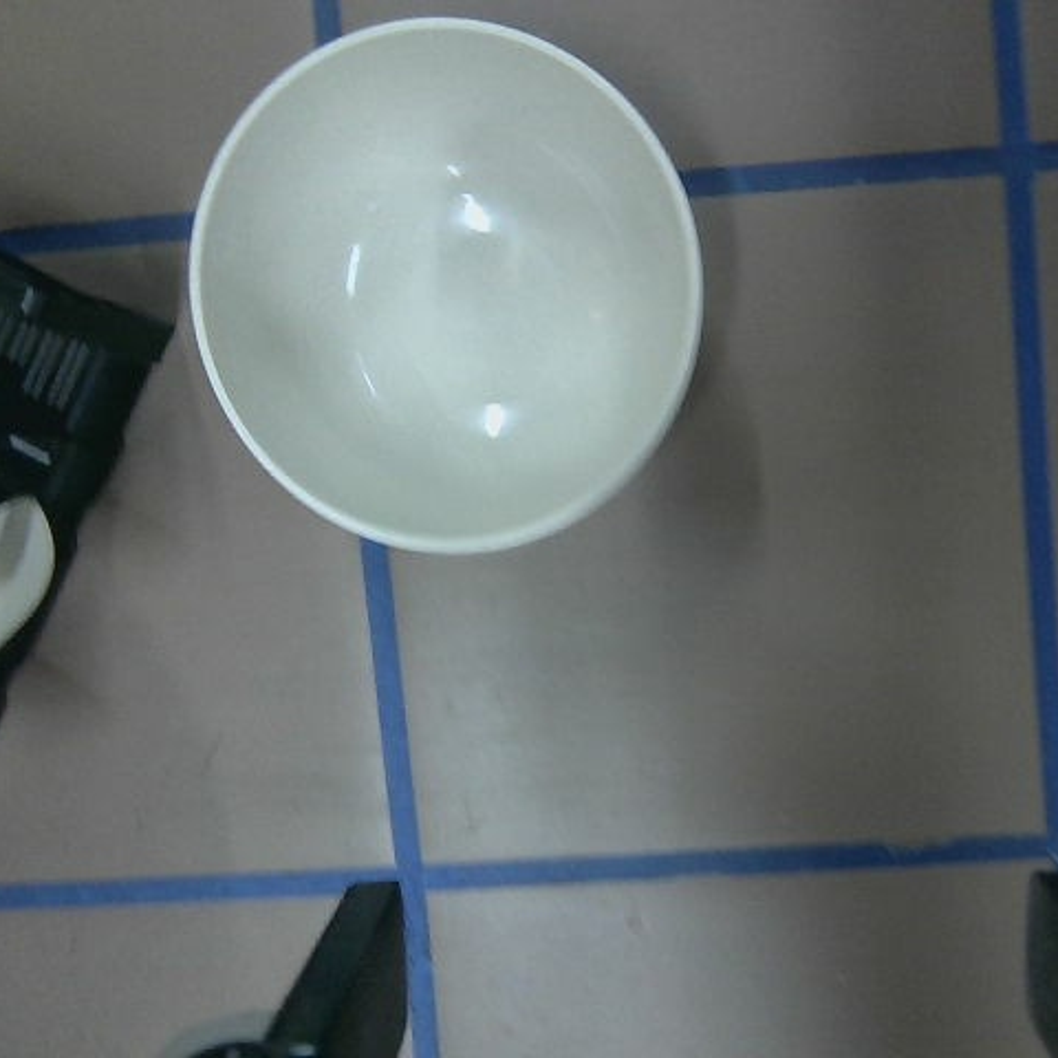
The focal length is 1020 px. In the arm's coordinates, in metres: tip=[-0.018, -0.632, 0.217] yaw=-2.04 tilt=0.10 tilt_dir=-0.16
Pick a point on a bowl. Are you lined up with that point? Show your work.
Bowl: at (444, 263)
Spot straight below the gripper: (686, 676)
Error right in the image ~ -0.084 m
Error up in the image ~ 0.152 m
Image right, in the arm's axes = (cos(yaw), sin(yaw)) = (cos(-2.04), sin(-2.04)) = (-0.452, -0.892)
Image up, in the arm's axes = (-sin(yaw), cos(yaw)) = (0.892, -0.452)
Move = error right * image right + error up * image up = -0.084 * (-0.452, -0.892) + 0.152 * (0.892, -0.452) = (0.174, 0.006) m
New position = tip + move = (-0.018, -0.632) + (0.174, 0.006) = (0.156, -0.626) m
Distance to move = sqrt(0.174**2 + 0.006**2) = 0.174 m
Lined up (within 0.02 m)? 0.174 >= 0.02, so no
